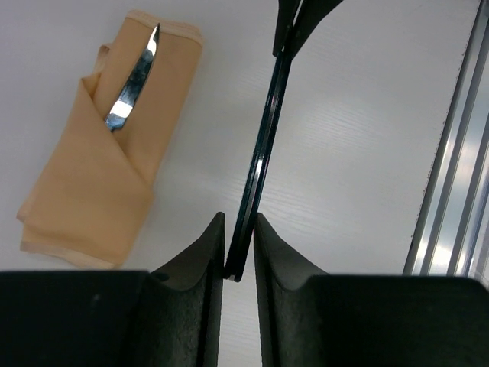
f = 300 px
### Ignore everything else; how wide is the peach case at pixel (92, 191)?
~9.2cm

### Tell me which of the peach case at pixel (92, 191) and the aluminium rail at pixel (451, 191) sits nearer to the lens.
The peach case

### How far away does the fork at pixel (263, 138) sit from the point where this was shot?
~14.1cm

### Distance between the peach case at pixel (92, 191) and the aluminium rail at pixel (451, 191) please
~37.5cm

